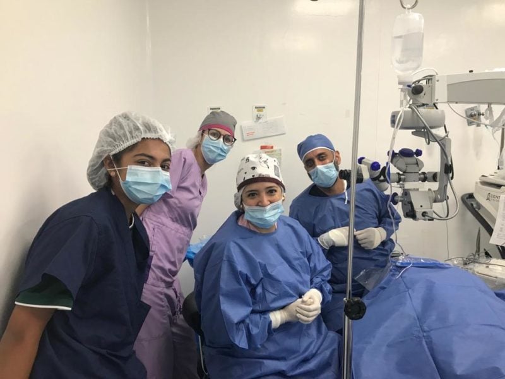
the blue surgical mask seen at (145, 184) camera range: 4.8 ft.
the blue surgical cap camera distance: 7.3 ft.
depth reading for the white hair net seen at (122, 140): 4.8 ft.
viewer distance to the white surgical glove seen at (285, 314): 5.4 ft.
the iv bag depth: 6.2 ft.
